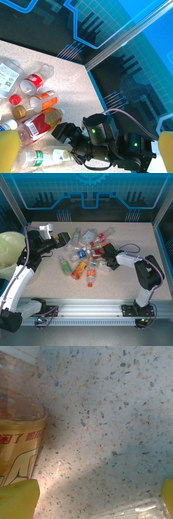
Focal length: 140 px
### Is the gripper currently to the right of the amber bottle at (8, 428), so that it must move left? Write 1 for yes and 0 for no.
1

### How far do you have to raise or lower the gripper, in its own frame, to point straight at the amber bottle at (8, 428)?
up: 44 mm

